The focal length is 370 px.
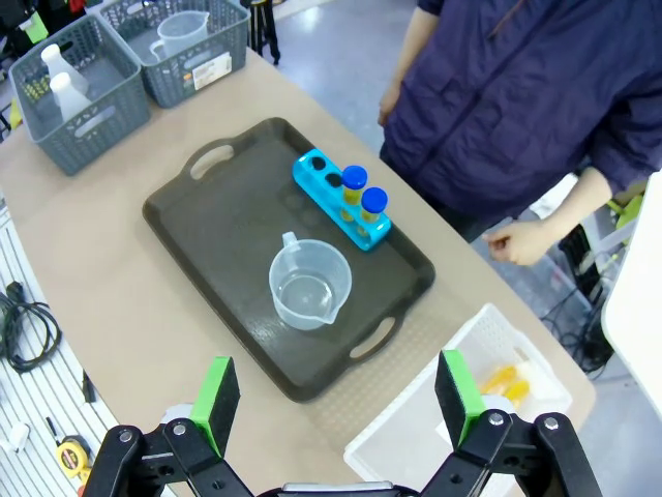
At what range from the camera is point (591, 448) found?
4.371 ft

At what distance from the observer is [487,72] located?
485 mm

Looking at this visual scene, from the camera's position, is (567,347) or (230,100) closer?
(230,100)

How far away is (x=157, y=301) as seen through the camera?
513 mm

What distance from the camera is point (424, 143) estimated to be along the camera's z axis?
65.2 centimetres

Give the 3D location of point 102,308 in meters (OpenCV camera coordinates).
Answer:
(-0.349, 0.080, 0.498)

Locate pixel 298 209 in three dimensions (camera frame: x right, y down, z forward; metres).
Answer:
(-0.052, -0.072, 0.585)

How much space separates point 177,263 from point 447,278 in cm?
41.1

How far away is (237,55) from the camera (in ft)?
2.119

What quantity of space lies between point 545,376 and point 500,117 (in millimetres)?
400

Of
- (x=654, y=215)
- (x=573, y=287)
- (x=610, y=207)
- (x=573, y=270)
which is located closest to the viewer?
(x=654, y=215)

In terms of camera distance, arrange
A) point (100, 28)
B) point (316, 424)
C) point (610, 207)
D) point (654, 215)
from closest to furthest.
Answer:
point (316, 424) < point (100, 28) < point (654, 215) < point (610, 207)

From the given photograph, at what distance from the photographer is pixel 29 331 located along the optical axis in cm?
57.7

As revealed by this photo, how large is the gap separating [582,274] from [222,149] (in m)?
1.640

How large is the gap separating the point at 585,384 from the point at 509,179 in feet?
1.287

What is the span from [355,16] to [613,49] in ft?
7.434

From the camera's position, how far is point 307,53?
6.483 ft

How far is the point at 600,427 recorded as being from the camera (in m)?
1.375

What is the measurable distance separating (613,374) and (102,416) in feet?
6.832

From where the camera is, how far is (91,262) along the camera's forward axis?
0.518 meters

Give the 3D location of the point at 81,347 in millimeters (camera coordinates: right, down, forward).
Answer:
(-380, 139, 471)

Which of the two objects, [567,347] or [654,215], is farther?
[567,347]
